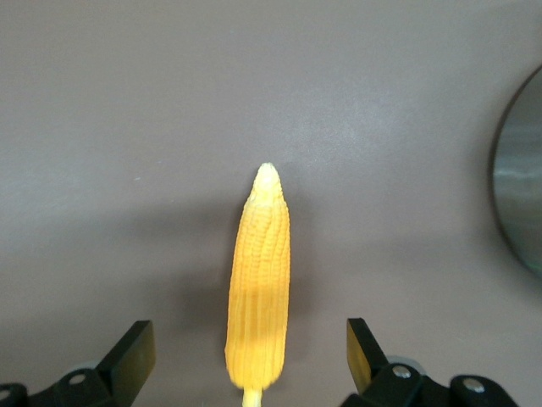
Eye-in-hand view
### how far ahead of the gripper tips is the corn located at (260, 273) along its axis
3.2 in.

